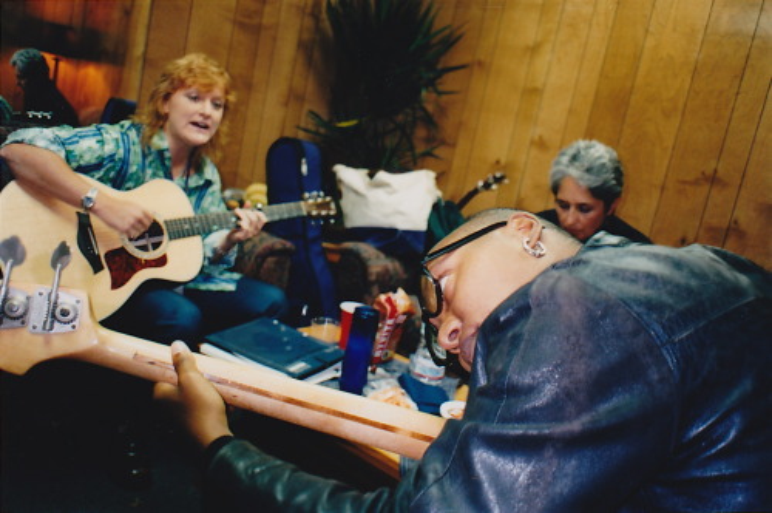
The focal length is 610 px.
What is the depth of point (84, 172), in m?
1.522
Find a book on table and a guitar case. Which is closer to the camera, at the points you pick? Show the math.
Book on table: at (277, 349), depth ≈ 142.2 cm
Guitar case: at (301, 231), depth ≈ 240.8 cm
Compare the depths: 142.2 < 240.8
Closer: book on table
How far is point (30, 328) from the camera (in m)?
0.974
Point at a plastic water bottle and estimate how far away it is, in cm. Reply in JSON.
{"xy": [358, 349], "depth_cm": 136.0}
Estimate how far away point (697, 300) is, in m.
0.692
